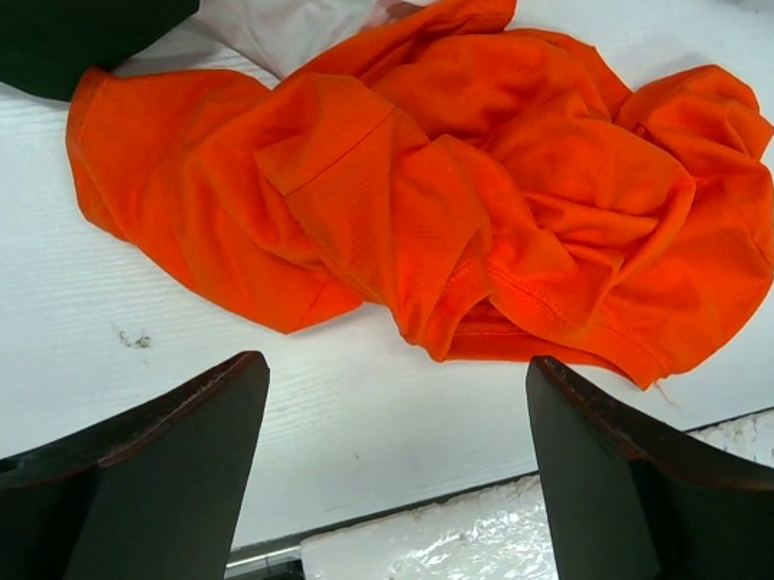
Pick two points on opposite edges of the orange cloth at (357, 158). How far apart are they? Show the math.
Real size ≈ 39.7 cm
Edges: (69, 118), (771, 216)
Size in the image = sqrt((771 - 69)^2 + (216 - 118)^2) = 709 px
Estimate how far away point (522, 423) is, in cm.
38.2
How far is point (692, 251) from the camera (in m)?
0.362
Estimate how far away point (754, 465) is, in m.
0.079
